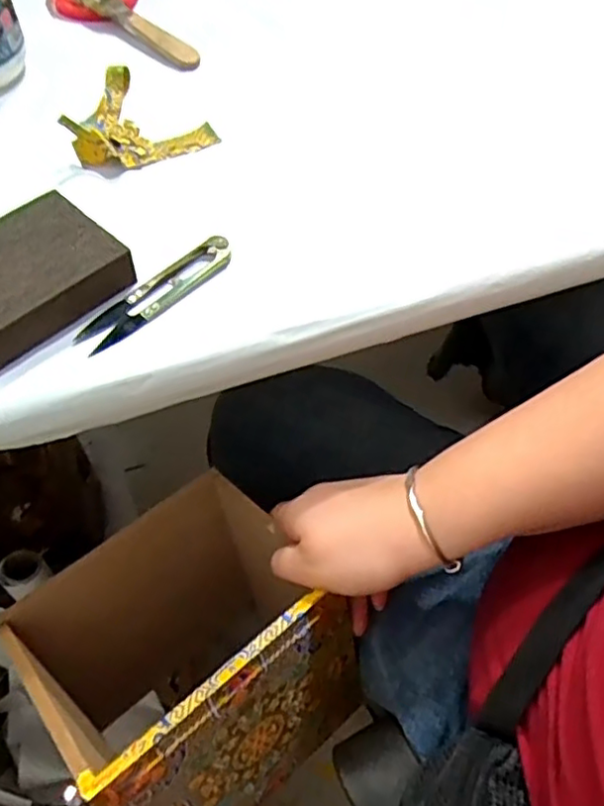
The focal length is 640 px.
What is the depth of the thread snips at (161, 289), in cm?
35.8
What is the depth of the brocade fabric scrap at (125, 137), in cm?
43.2
